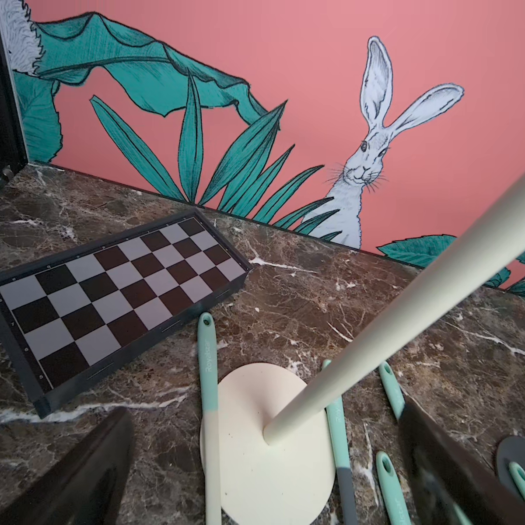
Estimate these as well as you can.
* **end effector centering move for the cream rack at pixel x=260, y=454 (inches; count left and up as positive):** [0.1, -7.5]
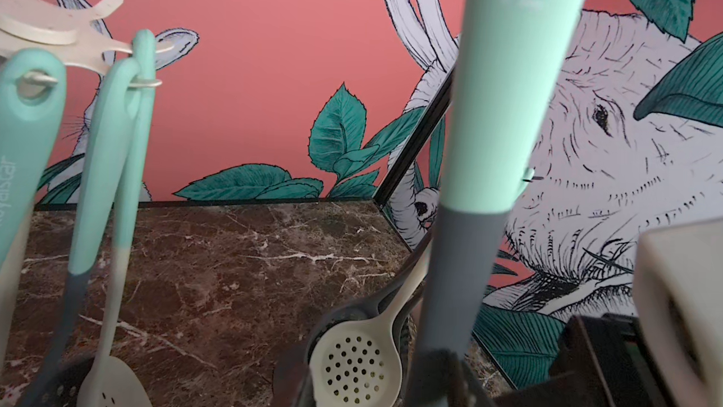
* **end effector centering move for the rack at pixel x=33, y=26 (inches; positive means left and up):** [4.7, 2.7]
